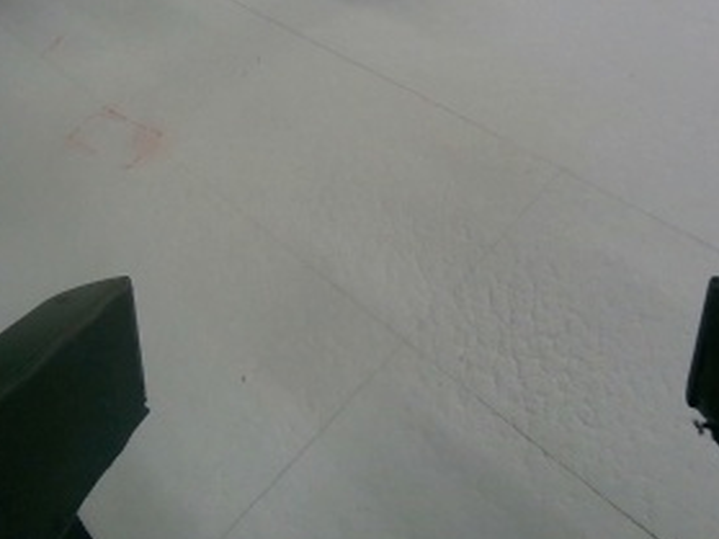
What's the distance from my viewpoint to the spot at pixel [601, 272]? In millimetres, please. No need to be exact. Number only.

192

dist the spot at pixel [176, 24] to the spot at pixel [39, 235]? In millimetres, please. No need to be exact. Number only.

139

Taking depth into account, what's the distance between the spot at pixel [457, 205] and the spot at pixel [601, 272]? In millimetres, please. No need to be exact. Number only.

57

Tell me how far into the scene the spot at pixel [29, 34] sits, measured from the camera. In millimetres, please. No need to be exact. Number only.

314

Give the depth of the spot at pixel [39, 235] relative to the camera. In millimetres, please. No need to be exact. Number only.

237

Identify the one closer to the camera: the spot at pixel [191, 161] or the spot at pixel [176, 24].

spot at pixel [191, 161]

The spot at pixel [34, 292] to the spot at pixel [29, 34], how far? In millimetres, please. No need to be exact. Number only.

179

Let me know the depth of the spot at pixel [457, 205]. In millimetres, please. No need to be exact. Number only.

215

